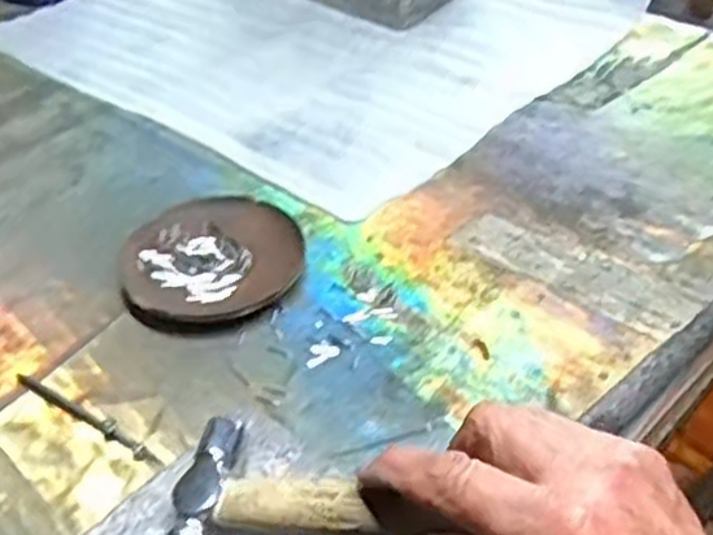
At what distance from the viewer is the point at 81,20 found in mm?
837

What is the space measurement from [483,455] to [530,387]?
7.24 inches

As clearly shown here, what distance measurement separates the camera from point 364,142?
643 mm

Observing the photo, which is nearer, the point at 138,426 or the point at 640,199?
the point at 138,426

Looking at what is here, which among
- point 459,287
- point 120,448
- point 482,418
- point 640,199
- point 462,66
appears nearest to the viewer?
point 482,418

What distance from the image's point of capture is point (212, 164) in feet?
2.084

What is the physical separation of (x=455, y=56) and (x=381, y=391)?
394 millimetres

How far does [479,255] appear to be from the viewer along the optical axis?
54.4cm

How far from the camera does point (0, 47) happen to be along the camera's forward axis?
31.38 inches

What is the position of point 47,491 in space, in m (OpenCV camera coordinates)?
(-0.153, 0.111, 0.414)

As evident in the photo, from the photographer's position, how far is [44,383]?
0.461 metres

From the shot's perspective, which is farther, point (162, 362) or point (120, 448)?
point (162, 362)

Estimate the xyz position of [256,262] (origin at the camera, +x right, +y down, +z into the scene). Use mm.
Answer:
(-64, -3, 537)

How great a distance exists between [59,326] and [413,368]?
0.209 m

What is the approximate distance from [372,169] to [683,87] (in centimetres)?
28.5

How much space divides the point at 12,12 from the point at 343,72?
0.381m

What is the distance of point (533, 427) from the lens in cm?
28.1

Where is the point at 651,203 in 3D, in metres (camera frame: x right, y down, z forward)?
(0.198, -0.043, 0.581)

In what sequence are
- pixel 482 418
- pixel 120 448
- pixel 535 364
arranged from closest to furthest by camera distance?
pixel 482 418 → pixel 120 448 → pixel 535 364

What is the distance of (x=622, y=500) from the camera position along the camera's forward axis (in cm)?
25.3

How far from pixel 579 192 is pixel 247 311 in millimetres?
250

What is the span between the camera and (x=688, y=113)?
0.688 meters

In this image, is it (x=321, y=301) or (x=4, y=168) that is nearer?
(x=321, y=301)
